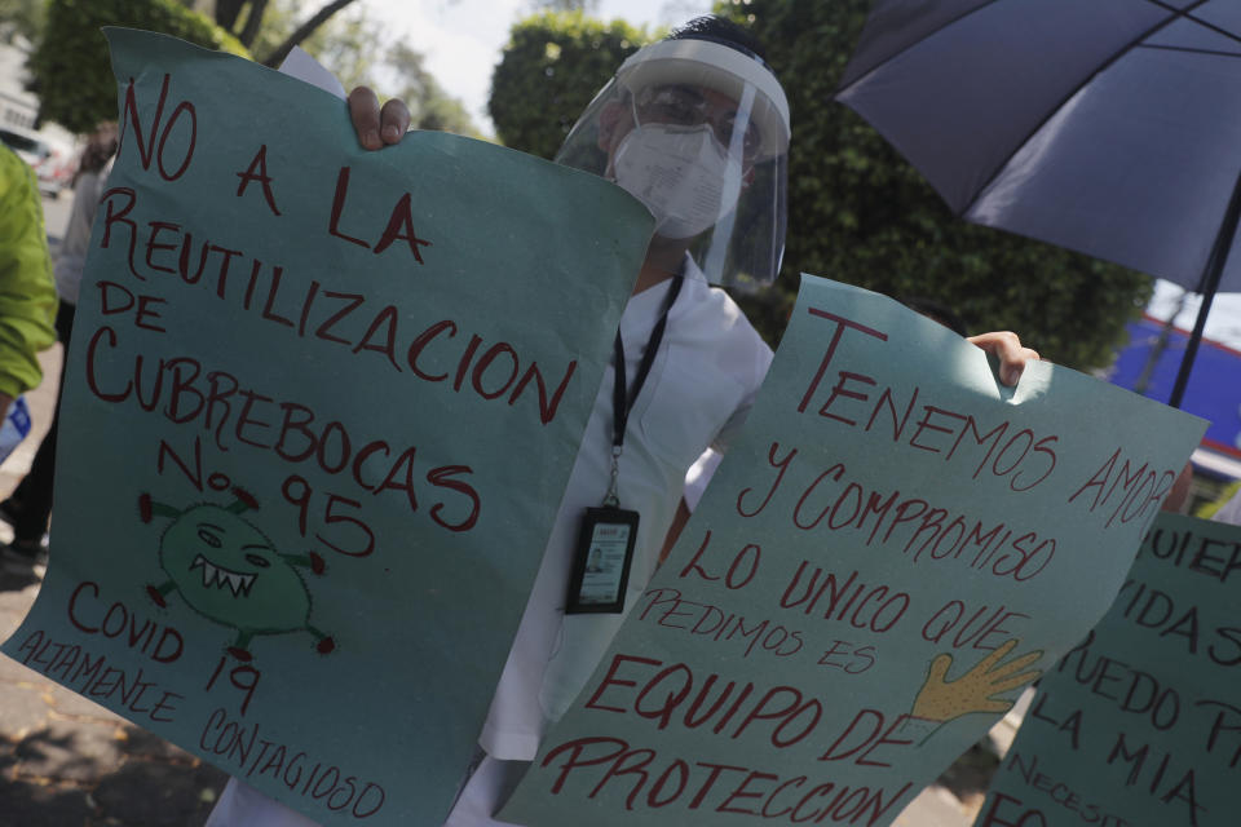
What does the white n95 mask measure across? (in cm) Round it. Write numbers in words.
fourteen centimetres
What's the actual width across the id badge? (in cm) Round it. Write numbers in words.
six centimetres
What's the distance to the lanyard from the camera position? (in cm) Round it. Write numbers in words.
one hundred thirty-five centimetres
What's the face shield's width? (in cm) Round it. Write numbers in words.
twenty centimetres
